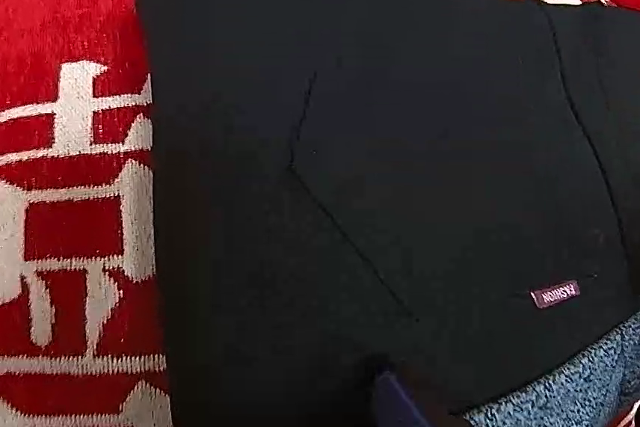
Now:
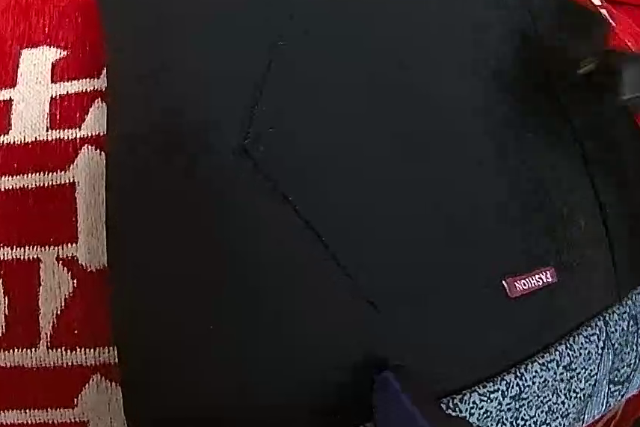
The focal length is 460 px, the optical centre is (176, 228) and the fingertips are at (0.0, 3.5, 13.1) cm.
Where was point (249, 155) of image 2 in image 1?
[296, 174]
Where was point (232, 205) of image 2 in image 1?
[276, 218]
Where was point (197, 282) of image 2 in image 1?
[244, 291]
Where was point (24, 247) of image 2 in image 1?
[70, 259]
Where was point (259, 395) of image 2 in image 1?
[301, 398]
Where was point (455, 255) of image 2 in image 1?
[482, 263]
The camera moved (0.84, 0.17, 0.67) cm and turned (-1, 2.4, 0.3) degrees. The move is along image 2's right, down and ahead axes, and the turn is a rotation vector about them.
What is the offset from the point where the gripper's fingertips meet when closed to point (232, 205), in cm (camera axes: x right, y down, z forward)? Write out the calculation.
Same point in image 1: (276, 218)
Lens distortion: small
With the camera's turn undone = (276, 218) rotated by (1, -2.4, -0.3) degrees = (256, 210)
Disparity in x = 256 - 232 = 24 px
Pixels from centre = 256 - 176 = 80 px
Depth = (focal length * move right - pixels from centre * move ahead) / disparity = (460 * 0.84 - 80 * 0.67) / 24 = (386.4 - 53.6) / 24 = 332.8 / 24 = 13.9 cm
Right of the camera = (x - centre x) * depth / focal length = (232 - 176) * 13.9 / 460 = 1.7 cm
Down from the camera = (y - centre y) * depth / focal length = (205 - 228) * 13.9 / 460 = -0.7 cm
Offset = (right, down, depth) - fingertips = (1.7, -0.7, 13.9) - (0.0, 3.5, 13.1) = (1.7, -4.2, 0.8) cm
If I closed now, would that point be between the fingertips? no
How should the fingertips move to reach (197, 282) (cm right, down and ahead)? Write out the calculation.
Same point in image 1: (244, 291)
Lens distortion: small
With the camera's turn undone = (244, 291) rotated by (1, -2.4, -0.3) degrees = (225, 282)
Disparity in x = 225 - 197 = 28 px
Pixels from centre = 225 - 176 = 49 px
Depth = (focal length * move right - pixels from centre * move ahead) / disparity = (460 * 0.84 - 49 * 0.67) / 28 = (386.4 - 32.83) / 28 = 353.57 / 28 = 12.6 cm
Right of the camera = (x - centre x) * depth / focal length = (197 - 176) * 12.6 / 460 = 0.6 cm
Down from the camera = (y - centre y) * depth / focal length = (282 - 228) * 12.6 / 460 = 1.5 cm
Offset = (right, down, depth) - fingertips = (0.6, 1.5, 12.6) - (0.0, 3.5, 13.1) = (0.6, -2.0, -0.5) cm
If I closed now, would that point be between the fingertips? no
